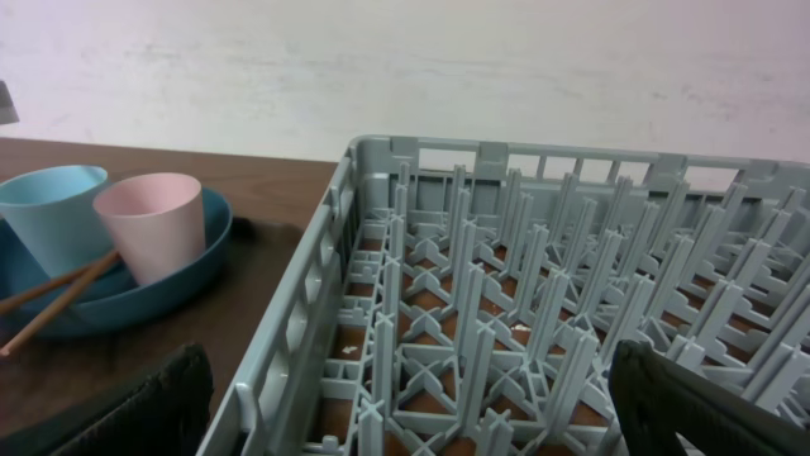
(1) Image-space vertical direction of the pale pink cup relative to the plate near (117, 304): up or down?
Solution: up
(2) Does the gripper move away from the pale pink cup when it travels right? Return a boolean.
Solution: True
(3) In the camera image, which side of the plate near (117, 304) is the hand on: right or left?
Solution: right
